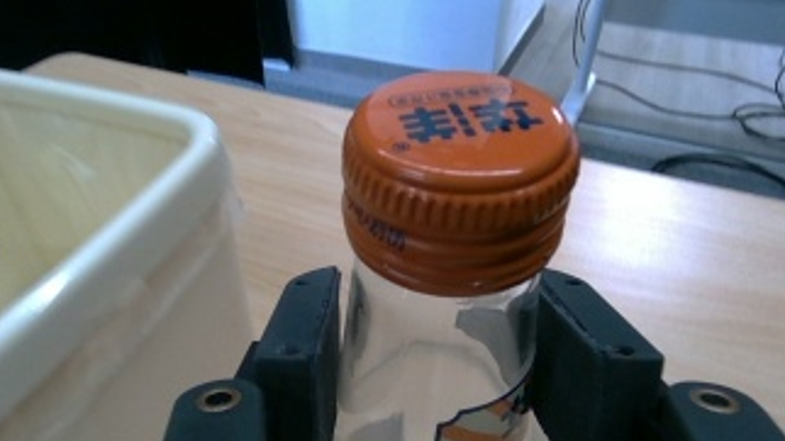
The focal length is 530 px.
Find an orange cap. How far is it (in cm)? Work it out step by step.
Position in the image: (461, 142)
Opposite edges: (345, 180), (572, 188)
Apparent span = √((572 - 345)² + (188 - 180)²) = 227 px
Physical span ≈ 2.9 cm
Depth = focal length × physical span / apparent span = 530 × 2.9 / 227 = 6.8 cm
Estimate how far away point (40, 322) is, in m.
0.125
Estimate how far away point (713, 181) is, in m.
1.437
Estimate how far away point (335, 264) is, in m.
0.348
